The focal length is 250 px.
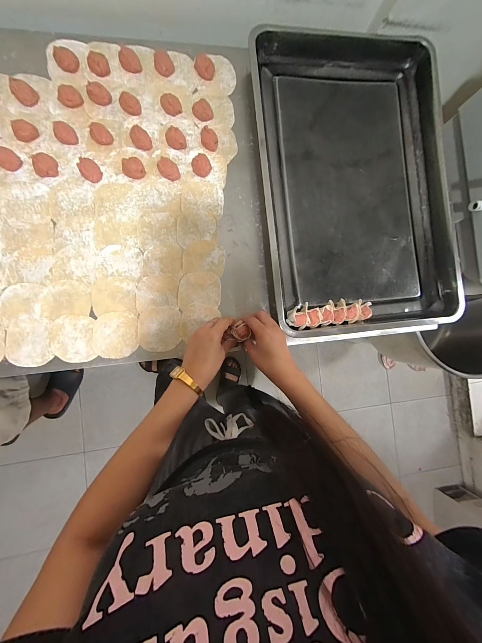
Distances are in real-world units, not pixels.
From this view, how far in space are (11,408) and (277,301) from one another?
87.0 cm

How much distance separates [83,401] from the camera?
3.680ft

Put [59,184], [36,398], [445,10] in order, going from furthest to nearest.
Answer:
[36,398]
[445,10]
[59,184]

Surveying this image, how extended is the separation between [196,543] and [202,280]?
378 mm

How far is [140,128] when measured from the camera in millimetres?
443

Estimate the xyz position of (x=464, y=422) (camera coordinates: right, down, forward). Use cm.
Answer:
(119.5, 53.8, 132.4)

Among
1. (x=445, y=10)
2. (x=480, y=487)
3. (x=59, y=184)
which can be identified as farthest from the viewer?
(x=480, y=487)

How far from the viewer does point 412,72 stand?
0.534 m

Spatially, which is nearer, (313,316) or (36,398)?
(313,316)

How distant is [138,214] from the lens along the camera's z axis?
0.452 meters

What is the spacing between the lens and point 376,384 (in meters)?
1.345

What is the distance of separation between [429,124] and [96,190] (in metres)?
0.694

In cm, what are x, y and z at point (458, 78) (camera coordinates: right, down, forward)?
(53.2, -59.3, 60.5)

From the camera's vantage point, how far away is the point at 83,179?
440 millimetres

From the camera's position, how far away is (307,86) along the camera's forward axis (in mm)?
507

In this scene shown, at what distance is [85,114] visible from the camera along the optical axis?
442 millimetres

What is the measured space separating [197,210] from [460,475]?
6.048ft

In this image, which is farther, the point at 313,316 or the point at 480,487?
the point at 480,487

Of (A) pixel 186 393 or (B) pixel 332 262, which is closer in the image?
(A) pixel 186 393

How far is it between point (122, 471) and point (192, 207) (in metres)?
0.432

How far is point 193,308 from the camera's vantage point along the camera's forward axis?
460 mm

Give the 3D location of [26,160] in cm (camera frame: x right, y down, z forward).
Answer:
(-36.8, -27.7, 42.6)

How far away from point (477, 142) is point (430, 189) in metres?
0.230
